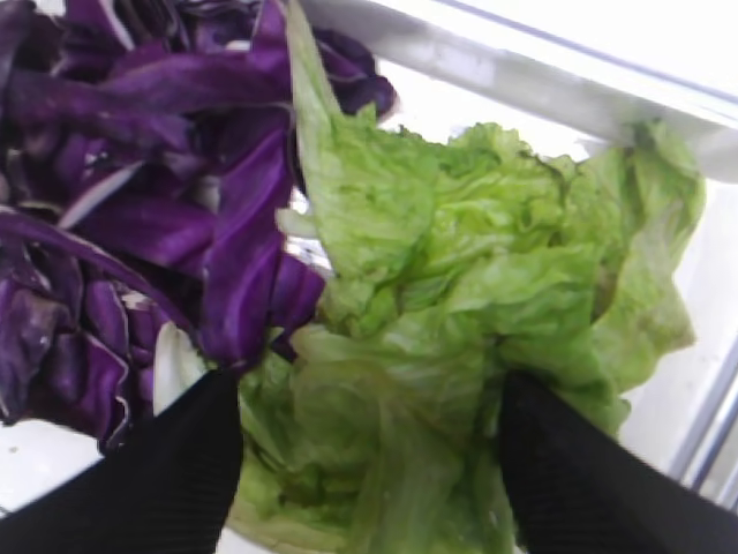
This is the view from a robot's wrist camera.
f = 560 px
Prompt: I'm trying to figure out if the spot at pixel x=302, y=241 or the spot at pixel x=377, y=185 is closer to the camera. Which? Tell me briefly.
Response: The spot at pixel x=377, y=185, it seems.

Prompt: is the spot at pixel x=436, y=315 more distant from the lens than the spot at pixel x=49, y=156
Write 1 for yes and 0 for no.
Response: 0

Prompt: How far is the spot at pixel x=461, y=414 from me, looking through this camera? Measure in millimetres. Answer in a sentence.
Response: It's 120 mm away.

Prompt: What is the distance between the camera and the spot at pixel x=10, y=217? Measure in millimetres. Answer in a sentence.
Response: It's about 126 mm away.

